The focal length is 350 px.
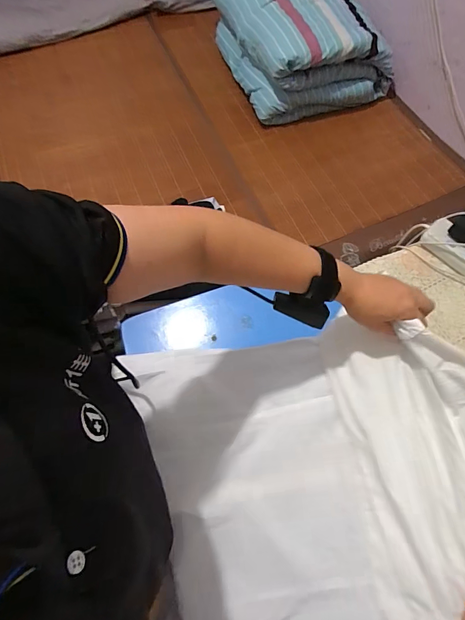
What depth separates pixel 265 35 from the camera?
1100 millimetres

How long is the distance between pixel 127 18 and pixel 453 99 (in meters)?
1.41

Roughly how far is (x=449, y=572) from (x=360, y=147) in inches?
44.31

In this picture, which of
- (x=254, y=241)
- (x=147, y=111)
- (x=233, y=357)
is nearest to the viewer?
(x=254, y=241)

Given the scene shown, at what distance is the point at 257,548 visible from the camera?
0.48 metres

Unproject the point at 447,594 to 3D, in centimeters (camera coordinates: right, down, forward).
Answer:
(23.3, 30.2, 38.8)

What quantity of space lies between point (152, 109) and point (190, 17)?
25.81 inches

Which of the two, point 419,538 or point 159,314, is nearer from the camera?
point 419,538

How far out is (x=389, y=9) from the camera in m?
1.18

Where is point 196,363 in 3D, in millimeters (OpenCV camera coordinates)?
(-54, 81, 570)

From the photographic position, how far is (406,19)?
1.14 metres

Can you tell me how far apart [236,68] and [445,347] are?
4.511 feet

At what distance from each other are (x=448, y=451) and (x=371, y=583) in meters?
0.18

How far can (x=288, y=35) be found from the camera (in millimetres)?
1057

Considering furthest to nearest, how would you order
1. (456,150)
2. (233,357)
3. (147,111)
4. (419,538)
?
(147,111) > (456,150) > (233,357) > (419,538)

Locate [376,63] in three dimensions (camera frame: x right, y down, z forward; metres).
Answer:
(0.506, -0.867, 1.114)

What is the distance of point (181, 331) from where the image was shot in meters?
0.61

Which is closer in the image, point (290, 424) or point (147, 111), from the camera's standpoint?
point (290, 424)

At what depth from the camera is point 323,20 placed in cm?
104.0

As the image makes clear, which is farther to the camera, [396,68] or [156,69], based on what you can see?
[156,69]

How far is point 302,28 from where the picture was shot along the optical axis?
1022 millimetres

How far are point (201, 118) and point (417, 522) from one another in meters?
1.45

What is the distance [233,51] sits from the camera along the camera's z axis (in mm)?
1266
